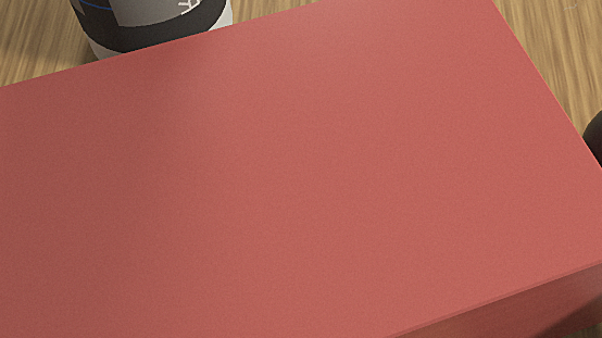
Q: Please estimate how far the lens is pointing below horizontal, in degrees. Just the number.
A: 55
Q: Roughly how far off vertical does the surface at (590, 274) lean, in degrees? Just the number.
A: 0
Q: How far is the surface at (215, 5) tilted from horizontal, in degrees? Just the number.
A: 90
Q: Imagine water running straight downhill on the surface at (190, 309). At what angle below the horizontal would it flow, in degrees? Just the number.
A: 0
